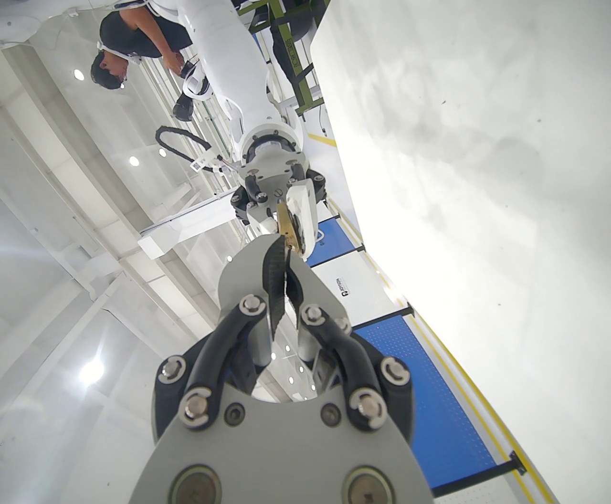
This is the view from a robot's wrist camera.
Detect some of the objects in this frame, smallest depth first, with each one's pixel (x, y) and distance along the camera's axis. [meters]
1. green metal frame: [315, 8]; 1.379 m
2. blue partition panel: [447, 447]; 1.484 m
3. white partition panel: [364, 298]; 2.906 m
4. blue partition panel: [334, 243]; 4.158 m

